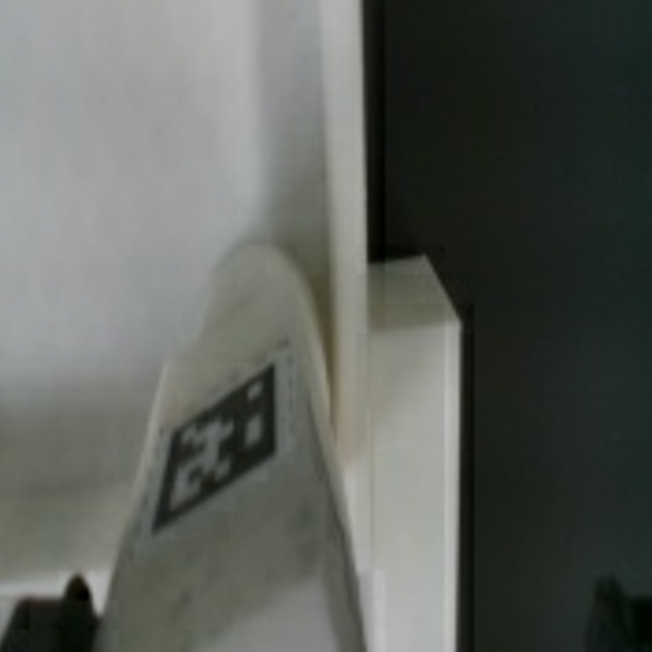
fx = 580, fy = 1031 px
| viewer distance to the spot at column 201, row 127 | 14.2 cm |
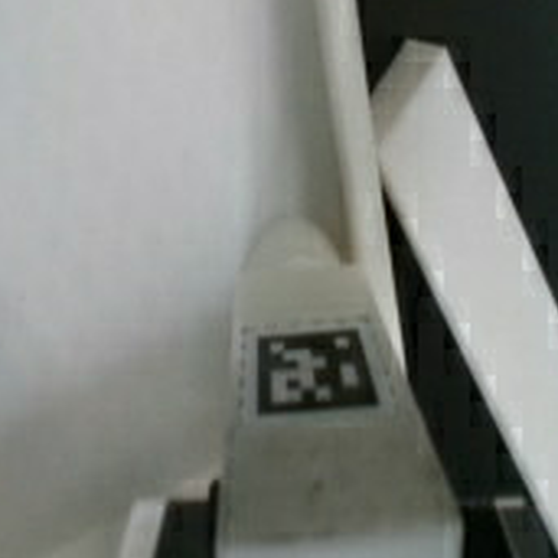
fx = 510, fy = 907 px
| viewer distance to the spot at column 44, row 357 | 15.3 cm |
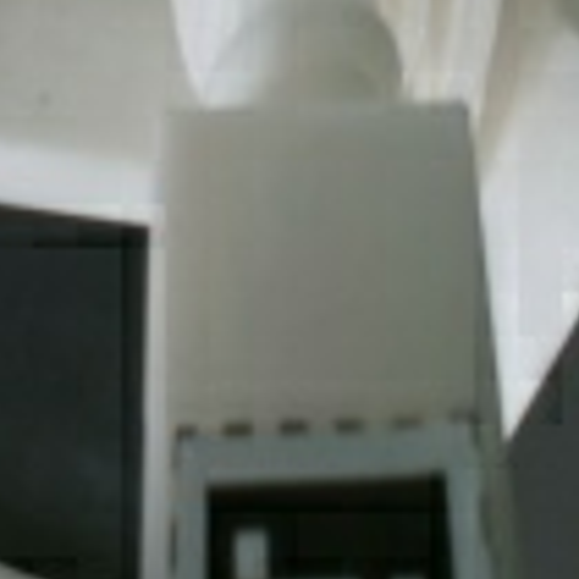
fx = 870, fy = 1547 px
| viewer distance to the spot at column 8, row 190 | 12.1 cm |
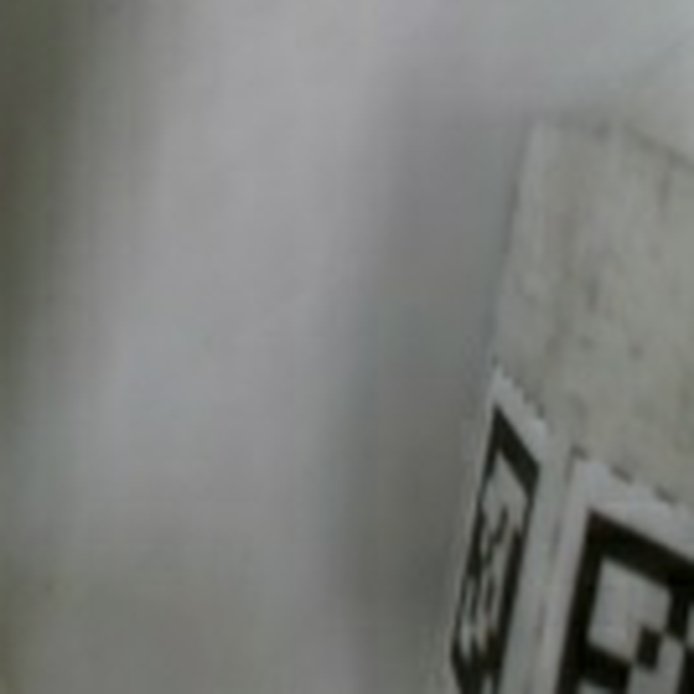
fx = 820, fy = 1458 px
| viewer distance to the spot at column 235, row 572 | 11.2 cm |
